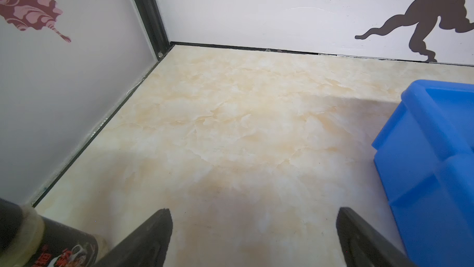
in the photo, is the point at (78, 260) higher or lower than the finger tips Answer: Lower.
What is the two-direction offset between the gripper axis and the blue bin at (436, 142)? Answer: Right 13.0 centimeters / up 2.0 centimeters.
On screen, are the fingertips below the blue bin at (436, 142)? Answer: Yes.
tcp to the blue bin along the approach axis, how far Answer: Around 4.0 centimeters.
